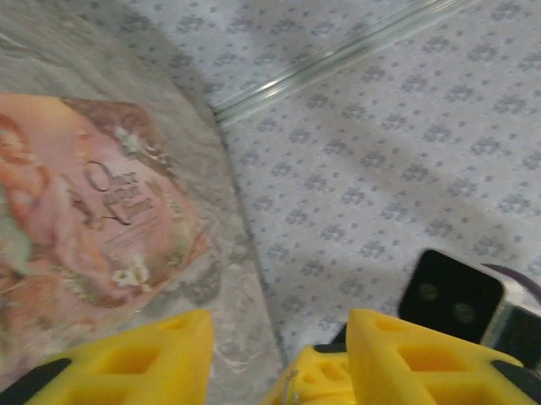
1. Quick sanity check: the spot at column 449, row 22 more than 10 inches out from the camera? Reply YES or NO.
YES
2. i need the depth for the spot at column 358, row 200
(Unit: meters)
about 0.689 meters
